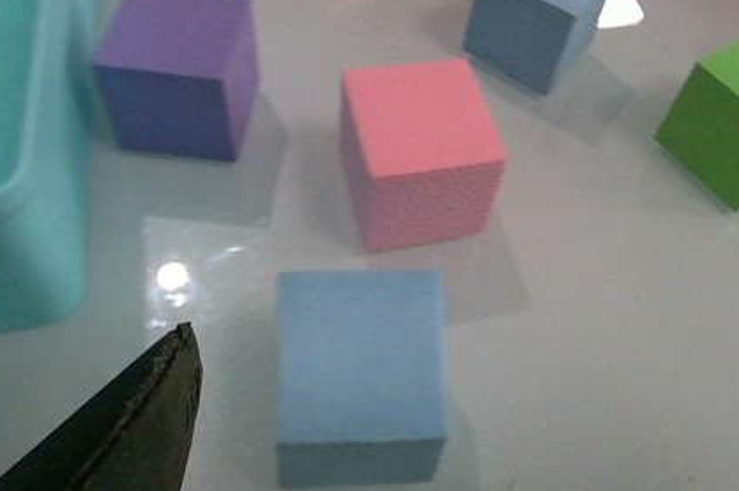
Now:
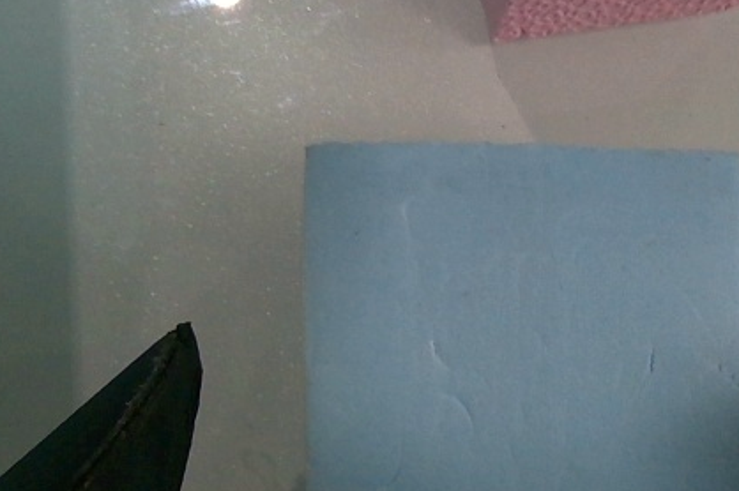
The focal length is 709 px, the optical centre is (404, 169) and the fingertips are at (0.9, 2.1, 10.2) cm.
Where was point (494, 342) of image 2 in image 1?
[347, 335]
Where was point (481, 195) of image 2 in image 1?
[341, 288]
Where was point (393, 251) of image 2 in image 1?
[310, 308]
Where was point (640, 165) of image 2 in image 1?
[400, 276]
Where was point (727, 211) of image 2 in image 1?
[432, 290]
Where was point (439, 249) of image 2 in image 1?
[327, 306]
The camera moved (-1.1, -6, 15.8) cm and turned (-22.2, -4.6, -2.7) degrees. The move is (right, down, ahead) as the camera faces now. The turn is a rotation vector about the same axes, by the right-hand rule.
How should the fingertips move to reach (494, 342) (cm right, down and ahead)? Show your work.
Match in image 1: (347, 335)
Lens distortion: small
Corrected for the turn = (347, 335) rotated by (22.2, 4.6, 2.7) degrees = (404, 55)
Shift in y = 55 - 342 = -287 px
Pixels from centre = 55 - 169 = -114 px
Depth = (focal length × move down - pixels from centre × move ahead) / shift = (709 × (-6) - (-114) × 15.8) / (-287) = (-4254 - (-1801.2)) / (-287) = -2452.8 / (-287) = 8.5 cm
Right of the camera = (x - centre x) × depth / focal length = (494 - 404) × 8.5 / 709 = 1.1 cm
Down from the camera = (y - centre y) × depth / focal length = (342 - 169) × 8.5 / 709 = 2.1 cm
From the fingertips = (right, down, depth) - fingertips = (1.1, 2.1, 8.5) - (0.9, 2.1, 10.2) = (0.2, 0.0, -1.7) cm
If I closed now, would that point be between the fingertips? yes
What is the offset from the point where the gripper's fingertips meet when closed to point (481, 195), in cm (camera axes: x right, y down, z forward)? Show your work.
Match in image 1: (341, 288)
Lens distortion: small
Corrected for the turn = (341, 288) rotated by (22.2, 4.6, 2.7) degrees = (399, 8)
Shift in y = 8 - 195 = -187 px
Pixels from centre = 8 - 169 = -161 px
Depth = (focal length × move down - pixels from centre × move ahead) / shift = (709 × (-6) - (-161) × 15.8) / (-187) = (-4254 - (-2543.8)) / (-187) = -1710.2 / (-187) = 9.1 cm
Right of the camera = (x - centre x) × depth / focal length = (481 - 404) × 9.1 / 709 = 1.0 cm
Down from the camera = (y - centre y) × depth / focal length = (195 - 169) × 9.1 / 709 = 0.3 cm
From the fingertips = (right, down, depth) - fingertips = (1.0, 0.3, 9.1) - (0.9, 2.1, 10.2) = (0.1, -1.8, -1.1) cm
If I closed now, would that point be between the fingertips? no
